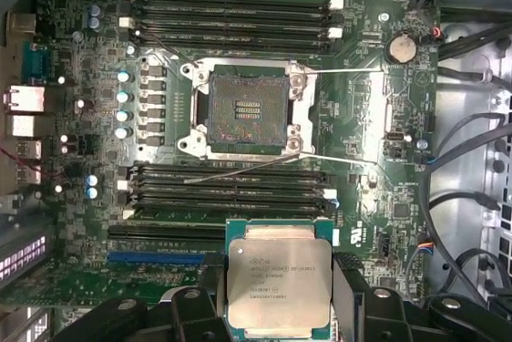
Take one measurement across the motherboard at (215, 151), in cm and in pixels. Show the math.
Real size ≈ 29.6 cm
Endpoints: (17, 140), (425, 163)
Size in the image = √((425 − 17)² + (163 − 140)²) = 409 px
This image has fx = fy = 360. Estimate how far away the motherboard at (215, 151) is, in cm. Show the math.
Depth = focal length × real size ÷ size in the image = 360 × 29.6 ÷ 409 = 26.1 cm
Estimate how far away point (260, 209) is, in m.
0.274
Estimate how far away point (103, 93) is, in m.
0.271
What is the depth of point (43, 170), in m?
0.263
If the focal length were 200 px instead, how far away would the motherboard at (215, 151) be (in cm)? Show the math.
Depth = focal length × real size ÷ size in the image = 200 × 29.6 ÷ 409 = 14.5 cm
